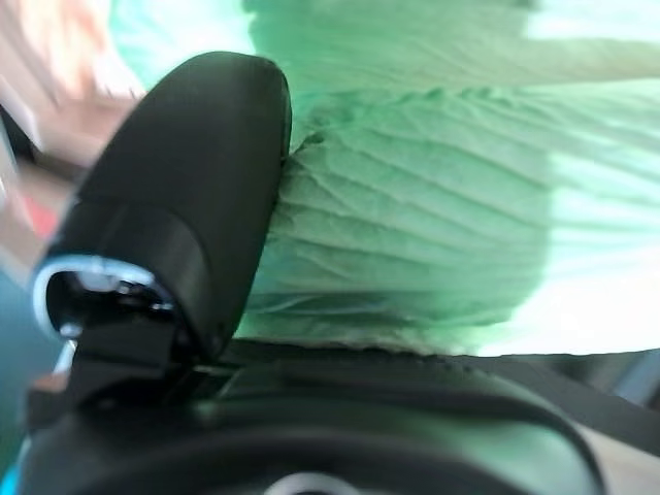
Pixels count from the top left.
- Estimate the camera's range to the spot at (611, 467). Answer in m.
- approx. 0.185 m
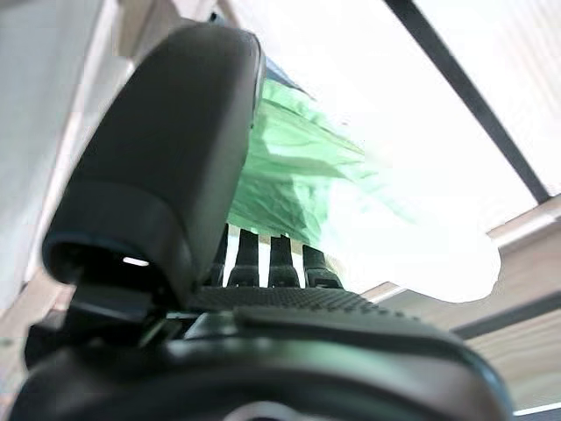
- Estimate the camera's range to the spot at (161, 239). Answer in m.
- approx. 0.053 m
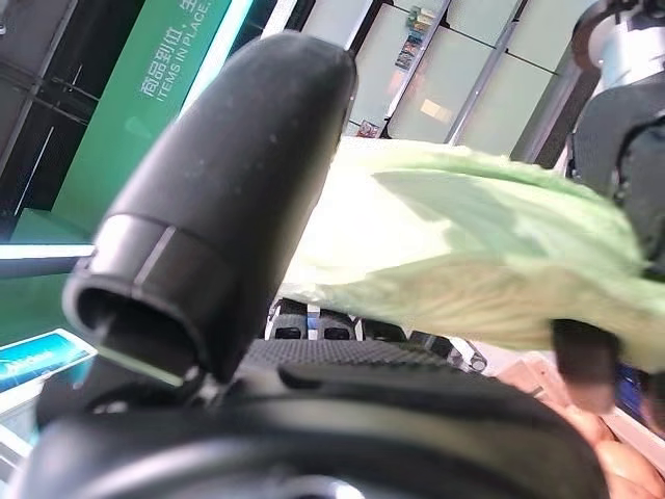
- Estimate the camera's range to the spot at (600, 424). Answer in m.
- approx. 0.453 m
